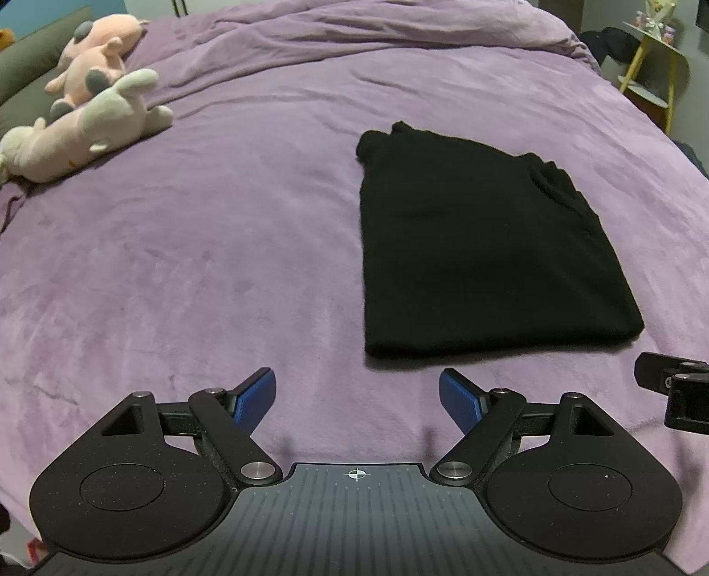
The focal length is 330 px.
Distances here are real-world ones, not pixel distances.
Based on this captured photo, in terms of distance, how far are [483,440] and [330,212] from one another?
273 mm

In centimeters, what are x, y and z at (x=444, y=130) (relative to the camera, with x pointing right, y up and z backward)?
(11.8, 20.9, -39.6)

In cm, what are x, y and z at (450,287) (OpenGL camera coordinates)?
(6.4, 0.0, -21.7)

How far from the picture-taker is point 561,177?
0.298m

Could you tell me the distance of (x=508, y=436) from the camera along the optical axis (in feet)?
0.249

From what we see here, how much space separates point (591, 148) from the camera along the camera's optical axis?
0.360m

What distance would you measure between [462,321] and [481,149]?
216 mm

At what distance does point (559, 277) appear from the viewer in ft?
0.687

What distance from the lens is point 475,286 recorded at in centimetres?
21.5

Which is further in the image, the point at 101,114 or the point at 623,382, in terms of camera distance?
the point at 101,114

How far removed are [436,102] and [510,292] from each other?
37.4 centimetres

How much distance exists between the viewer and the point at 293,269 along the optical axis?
276 mm

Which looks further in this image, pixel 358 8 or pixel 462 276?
pixel 358 8

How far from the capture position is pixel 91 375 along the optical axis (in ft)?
0.739

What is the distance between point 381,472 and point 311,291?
20.5cm

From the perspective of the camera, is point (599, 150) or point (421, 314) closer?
point (421, 314)

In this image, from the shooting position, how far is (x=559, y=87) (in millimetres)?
488

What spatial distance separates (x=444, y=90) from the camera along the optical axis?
0.476m

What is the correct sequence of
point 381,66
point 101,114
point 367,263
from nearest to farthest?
1. point 367,263
2. point 101,114
3. point 381,66

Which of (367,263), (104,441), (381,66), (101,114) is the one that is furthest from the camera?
(381,66)

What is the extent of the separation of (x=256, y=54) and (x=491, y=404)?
33.90 inches

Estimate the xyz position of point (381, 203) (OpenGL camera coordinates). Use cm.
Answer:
(2.3, 7.0, -27.1)

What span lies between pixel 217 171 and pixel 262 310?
24.3 cm
